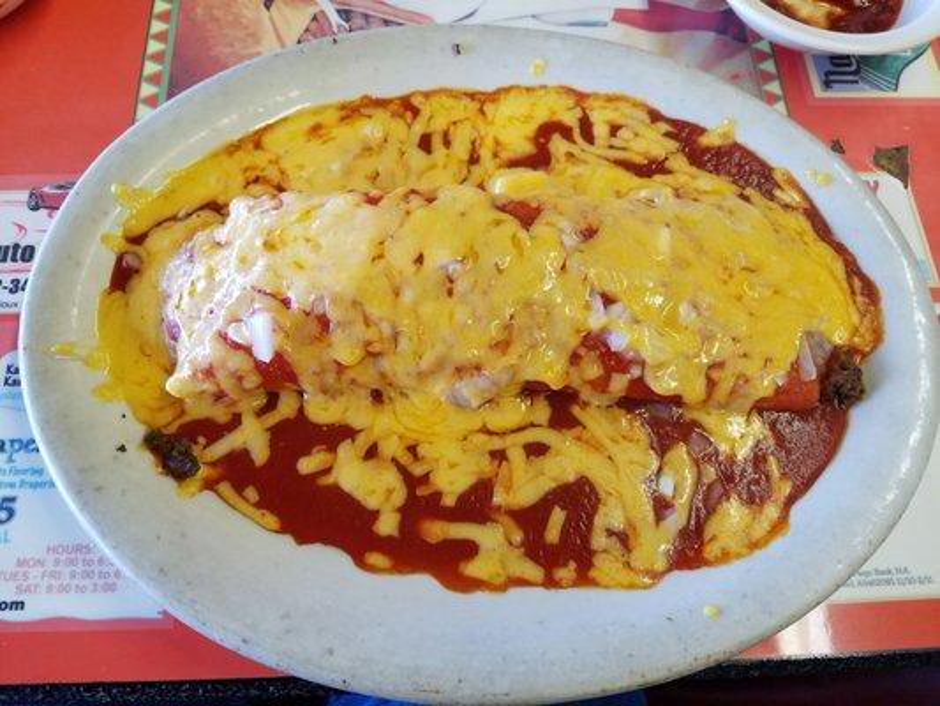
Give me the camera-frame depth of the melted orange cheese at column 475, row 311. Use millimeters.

~410 mm

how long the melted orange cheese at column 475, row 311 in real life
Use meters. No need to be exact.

~0.25 m

